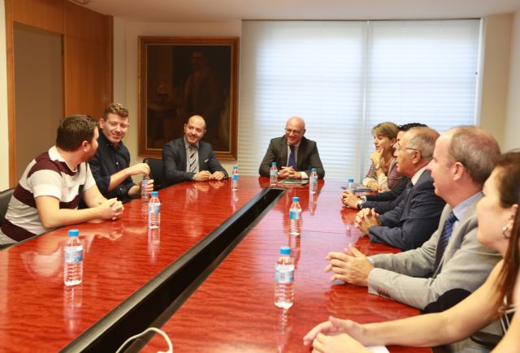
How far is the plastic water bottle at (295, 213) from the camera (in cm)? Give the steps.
Endpoints: (295, 196), (295, 235)
Actual size ≈ 20.7 cm
Size in pixels = 235 − 196 = 39 px
Focal length ≈ 510 px
Depth = focal length × actual size ÷ size in pixels = 510 × 20.7 ÷ 39 = 270.7 cm
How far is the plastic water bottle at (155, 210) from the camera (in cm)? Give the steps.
Endpoints: (154, 191), (154, 229)
Actual size ≈ 20.5 cm
Size in pixels = 229 − 191 = 38 px
Depth = focal length × actual size ÷ size in pixels = 510 × 20.5 ÷ 38 = 275.1 cm
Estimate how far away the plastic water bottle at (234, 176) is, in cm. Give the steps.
Endpoints: (234, 165), (234, 190)
Actual size ≈ 21.3 cm
Size in pixels = 190 − 165 = 25 px
Depth = focal length × actual size ÷ size in pixels = 510 × 21.3 ÷ 25 = 434.5 cm
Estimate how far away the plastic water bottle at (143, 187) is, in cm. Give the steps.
Endpoints: (145, 175), (145, 201)
Actual size ≈ 18.1 cm
Size in pixels = 201 − 175 = 26 px
Depth = focal length × actual size ÷ size in pixels = 510 × 18.1 ÷ 26 = 355.0 cm
